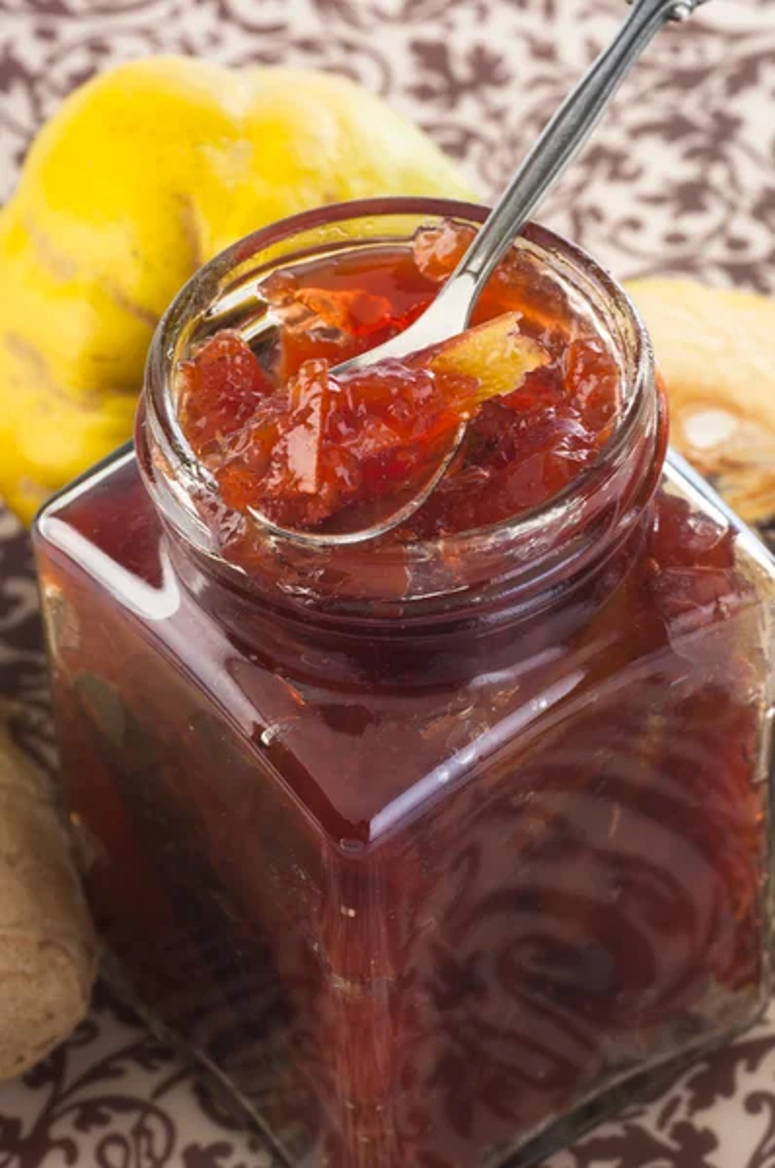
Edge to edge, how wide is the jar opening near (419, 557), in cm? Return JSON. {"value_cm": 6}
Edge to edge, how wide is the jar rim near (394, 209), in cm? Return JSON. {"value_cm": 6}
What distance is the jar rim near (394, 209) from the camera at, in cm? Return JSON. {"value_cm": 34}
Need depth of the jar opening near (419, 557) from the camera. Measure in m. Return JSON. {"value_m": 0.30}
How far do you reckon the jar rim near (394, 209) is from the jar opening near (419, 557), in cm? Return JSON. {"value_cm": 6}
